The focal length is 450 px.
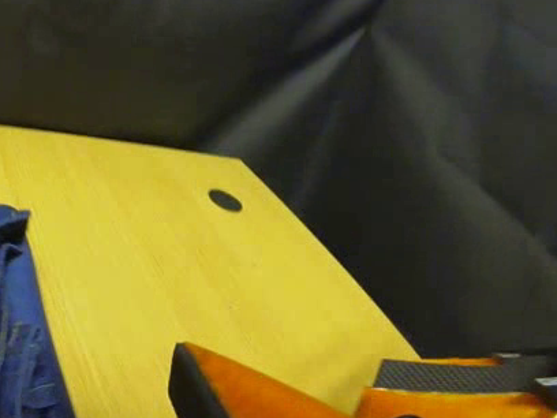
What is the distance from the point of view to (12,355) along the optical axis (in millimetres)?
228

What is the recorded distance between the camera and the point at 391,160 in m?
0.794

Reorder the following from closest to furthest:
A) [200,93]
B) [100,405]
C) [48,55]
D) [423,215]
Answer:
[100,405]
[48,55]
[200,93]
[423,215]

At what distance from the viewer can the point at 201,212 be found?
548 mm

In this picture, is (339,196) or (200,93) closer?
(200,93)

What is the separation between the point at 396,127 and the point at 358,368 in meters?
0.494

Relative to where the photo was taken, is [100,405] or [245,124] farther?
[245,124]

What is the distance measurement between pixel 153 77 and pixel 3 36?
0.213 metres

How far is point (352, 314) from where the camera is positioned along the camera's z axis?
1.775 feet

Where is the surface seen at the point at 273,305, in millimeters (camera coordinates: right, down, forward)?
(1, 116, 472)

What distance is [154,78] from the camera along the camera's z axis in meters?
0.549

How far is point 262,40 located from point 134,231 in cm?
37.9

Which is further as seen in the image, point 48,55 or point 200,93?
point 200,93

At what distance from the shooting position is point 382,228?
2.637 feet

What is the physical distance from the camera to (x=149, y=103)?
57.3 centimetres

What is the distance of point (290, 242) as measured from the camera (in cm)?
61.6

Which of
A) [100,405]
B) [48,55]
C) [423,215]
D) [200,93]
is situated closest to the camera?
[100,405]

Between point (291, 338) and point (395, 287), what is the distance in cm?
41.2

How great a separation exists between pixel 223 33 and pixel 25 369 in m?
0.523

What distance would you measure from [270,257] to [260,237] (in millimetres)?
41

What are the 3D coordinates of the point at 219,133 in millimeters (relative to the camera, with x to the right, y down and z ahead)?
(-94, -139, 704)

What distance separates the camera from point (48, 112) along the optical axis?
490 millimetres

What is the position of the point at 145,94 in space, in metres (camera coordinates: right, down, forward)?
(-0.175, -0.178, 0.559)
